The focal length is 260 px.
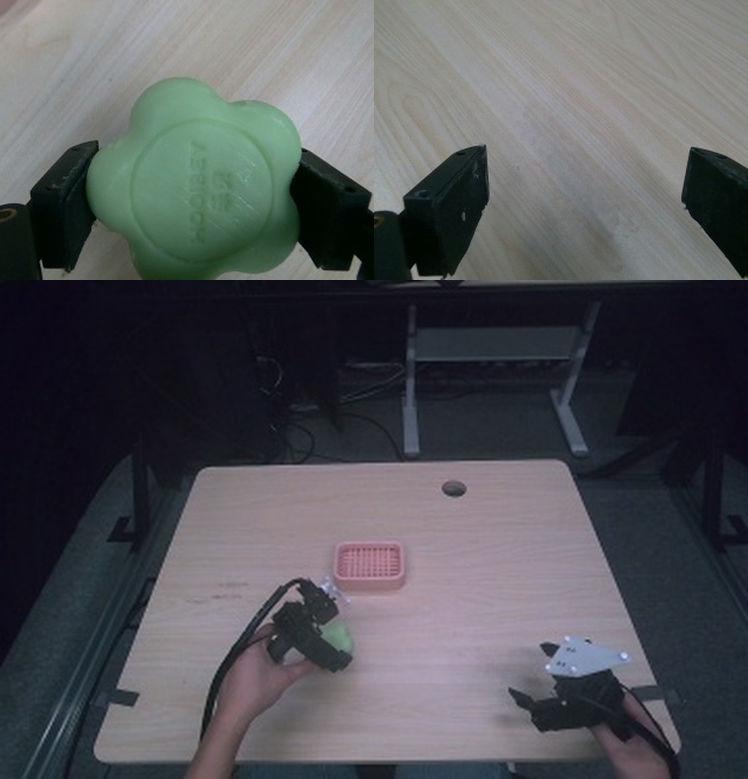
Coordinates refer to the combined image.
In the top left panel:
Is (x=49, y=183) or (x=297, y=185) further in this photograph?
(x=297, y=185)

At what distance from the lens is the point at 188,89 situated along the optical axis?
0.07 meters

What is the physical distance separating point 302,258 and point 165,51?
0.445 ft

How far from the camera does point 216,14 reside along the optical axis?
15.2 cm

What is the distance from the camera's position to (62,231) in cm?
6.5

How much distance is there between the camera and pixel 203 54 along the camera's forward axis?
0.487ft

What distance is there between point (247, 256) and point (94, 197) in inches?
1.82

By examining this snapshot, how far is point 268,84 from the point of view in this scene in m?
0.15

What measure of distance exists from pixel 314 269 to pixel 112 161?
0.14 metres

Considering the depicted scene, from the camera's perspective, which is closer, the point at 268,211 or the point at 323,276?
the point at 268,211

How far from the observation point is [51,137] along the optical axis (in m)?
0.13

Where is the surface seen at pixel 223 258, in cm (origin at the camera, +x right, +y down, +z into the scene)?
(1.0, 3.3, 7.4)

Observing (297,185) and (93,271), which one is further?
(93,271)

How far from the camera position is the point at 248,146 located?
7.2cm

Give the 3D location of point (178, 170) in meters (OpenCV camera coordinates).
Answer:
(-0.002, 0.008, 0.070)

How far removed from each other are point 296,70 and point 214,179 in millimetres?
114

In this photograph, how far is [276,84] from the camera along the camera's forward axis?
15.4cm
